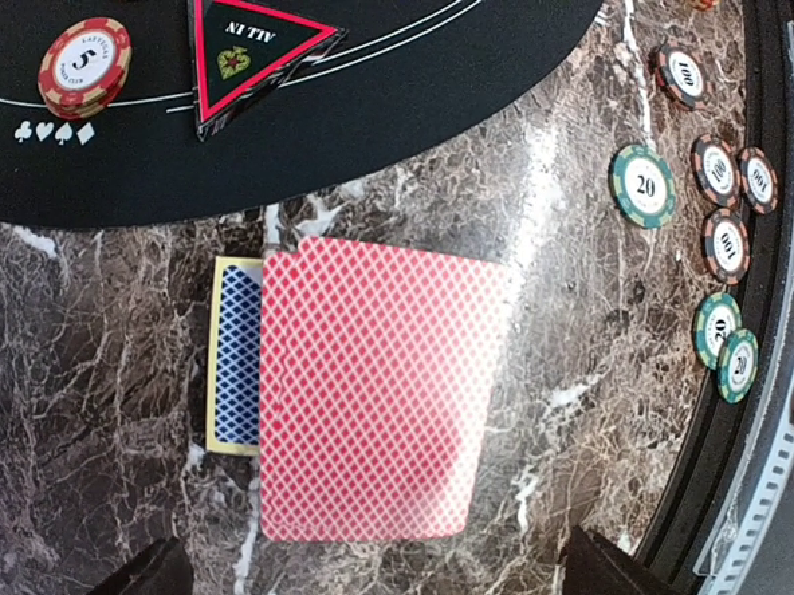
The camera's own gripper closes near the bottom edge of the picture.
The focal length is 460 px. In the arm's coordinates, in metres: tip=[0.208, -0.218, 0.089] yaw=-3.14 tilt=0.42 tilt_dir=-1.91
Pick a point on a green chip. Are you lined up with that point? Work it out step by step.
Green chip: at (641, 177)
Going straight down, the gripper lands at: (356, 497)
Offset right in the picture ≈ 0.135 m
Offset up in the picture ≈ 0.116 m
Picture right, in the arm's axes = (cos(yaw), sin(yaw)) = (cos(-3.14), sin(-3.14)) = (-1.000, -0.002)
Picture up, in the arm's axes = (-sin(yaw), cos(yaw)) = (0.002, -1.000)
Move = offset right × picture right + offset up × picture up = 0.135 × (-1.000, -0.002) + 0.116 × (0.002, -1.000) = (-0.135, -0.116) m
Target = tip + move = (0.208, -0.218) + (-0.135, -0.116) = (0.073, -0.334) m
Length of the move = √((-0.135)² + (-0.116)²) = 0.178 m
Lined up (within 0.02 m)? 0.178 ≥ 0.02, so no
